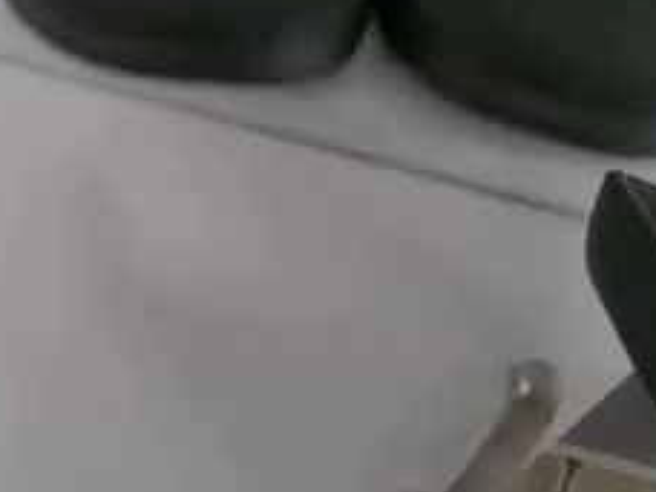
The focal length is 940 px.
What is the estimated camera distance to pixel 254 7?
8.01 inches

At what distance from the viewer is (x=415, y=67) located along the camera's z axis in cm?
22.1

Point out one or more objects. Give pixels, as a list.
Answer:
- metal handle [479, 464]

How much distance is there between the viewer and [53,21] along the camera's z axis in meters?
0.201

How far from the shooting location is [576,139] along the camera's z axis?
21.9cm

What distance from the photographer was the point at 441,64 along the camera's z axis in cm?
21.7

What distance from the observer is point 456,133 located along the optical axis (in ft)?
0.713
